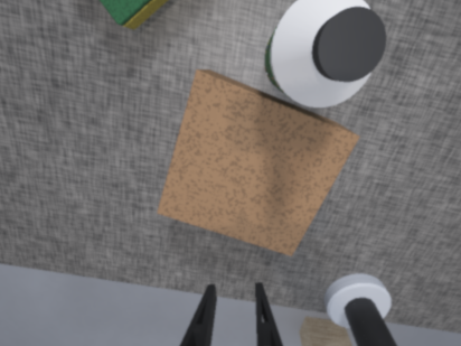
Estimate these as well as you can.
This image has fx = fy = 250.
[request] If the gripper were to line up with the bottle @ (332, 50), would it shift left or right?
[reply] right
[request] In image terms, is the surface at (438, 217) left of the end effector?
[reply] no
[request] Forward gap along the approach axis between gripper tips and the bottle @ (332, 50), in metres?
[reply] approximately 0.036 metres
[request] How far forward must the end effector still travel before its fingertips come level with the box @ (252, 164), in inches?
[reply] approximately 4.6 inches
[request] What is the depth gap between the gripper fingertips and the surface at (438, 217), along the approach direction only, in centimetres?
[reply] approximately 18.6 centimetres
